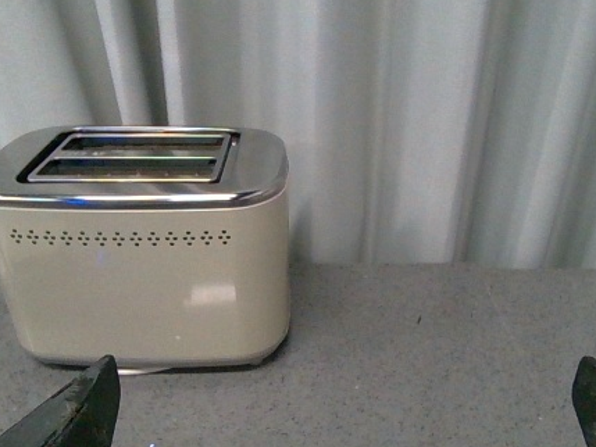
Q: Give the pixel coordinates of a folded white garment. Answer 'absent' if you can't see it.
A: absent
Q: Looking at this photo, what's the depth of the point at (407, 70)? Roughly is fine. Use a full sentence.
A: The distance from the camera to the point at (407, 70) comes out to 23 inches.
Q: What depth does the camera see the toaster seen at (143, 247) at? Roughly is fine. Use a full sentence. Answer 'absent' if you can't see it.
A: From the lens, the toaster seen at (143, 247) is about 16 inches away.
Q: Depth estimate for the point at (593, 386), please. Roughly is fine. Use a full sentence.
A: The distance from the camera to the point at (593, 386) is 4 inches.
